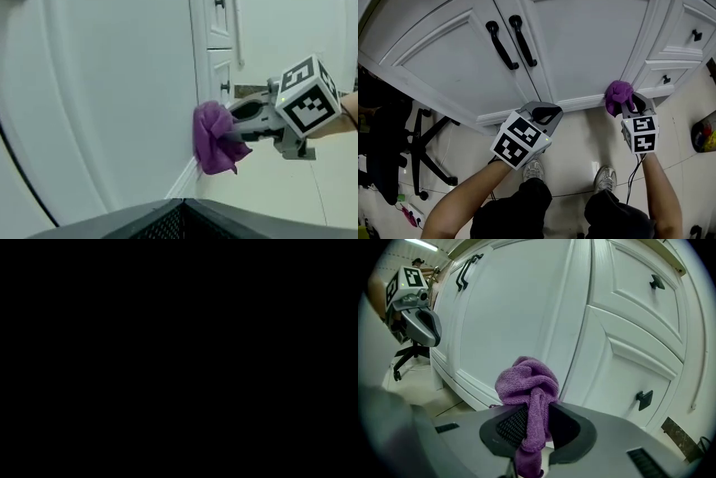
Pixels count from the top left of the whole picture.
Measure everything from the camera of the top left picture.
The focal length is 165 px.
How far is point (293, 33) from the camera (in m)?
1.024
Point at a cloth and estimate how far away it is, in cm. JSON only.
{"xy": [214, 139], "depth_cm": 27.1}
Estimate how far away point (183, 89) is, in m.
0.227
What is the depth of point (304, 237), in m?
0.049
